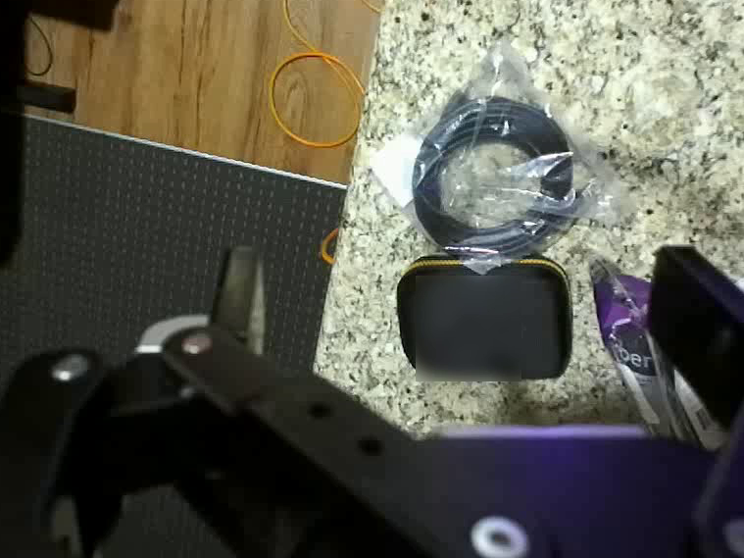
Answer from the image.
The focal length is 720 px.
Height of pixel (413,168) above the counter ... 0.6 inches
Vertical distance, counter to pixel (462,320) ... 2.3 inches
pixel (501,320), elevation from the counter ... 2.3 inches
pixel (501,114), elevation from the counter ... 1.2 inches
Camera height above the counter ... 23.4 inches
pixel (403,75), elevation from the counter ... 0.0 inches
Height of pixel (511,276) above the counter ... 2.0 inches
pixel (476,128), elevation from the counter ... 1.3 inches
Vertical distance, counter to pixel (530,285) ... 2.2 inches
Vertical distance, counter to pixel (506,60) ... 0.0 inches
